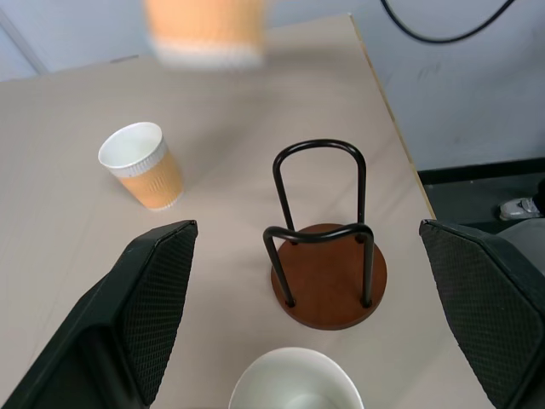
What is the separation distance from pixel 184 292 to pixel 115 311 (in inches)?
1.28

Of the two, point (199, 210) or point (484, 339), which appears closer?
point (484, 339)

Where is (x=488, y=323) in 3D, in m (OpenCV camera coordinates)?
(0.046, 0.025, 0.071)

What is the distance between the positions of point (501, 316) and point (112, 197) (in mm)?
432

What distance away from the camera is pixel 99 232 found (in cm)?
39.0

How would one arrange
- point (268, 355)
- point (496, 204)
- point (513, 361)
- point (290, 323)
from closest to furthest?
point (513, 361) < point (268, 355) < point (290, 323) < point (496, 204)

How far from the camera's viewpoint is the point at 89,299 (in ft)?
0.204

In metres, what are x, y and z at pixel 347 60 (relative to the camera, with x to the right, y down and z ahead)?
(0.113, -0.222, 0.507)

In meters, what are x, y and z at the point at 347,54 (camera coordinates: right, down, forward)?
(0.116, -0.233, 0.516)

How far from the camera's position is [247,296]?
0.992 feet

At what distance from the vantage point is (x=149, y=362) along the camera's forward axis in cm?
6.9

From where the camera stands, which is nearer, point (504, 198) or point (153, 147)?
point (153, 147)

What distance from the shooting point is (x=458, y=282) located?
0.083 metres

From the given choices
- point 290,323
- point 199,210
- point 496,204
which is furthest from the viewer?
point 496,204

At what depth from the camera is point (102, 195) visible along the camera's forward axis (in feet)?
1.398

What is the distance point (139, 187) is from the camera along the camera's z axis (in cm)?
36.5

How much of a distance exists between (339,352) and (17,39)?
1011 millimetres

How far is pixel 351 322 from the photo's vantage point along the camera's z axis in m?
0.269

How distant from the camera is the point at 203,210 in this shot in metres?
0.378

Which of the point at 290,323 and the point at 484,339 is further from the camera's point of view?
the point at 290,323

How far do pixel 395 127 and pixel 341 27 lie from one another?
0.267m

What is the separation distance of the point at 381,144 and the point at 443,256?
0.321m

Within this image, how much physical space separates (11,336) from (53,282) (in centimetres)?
6.0
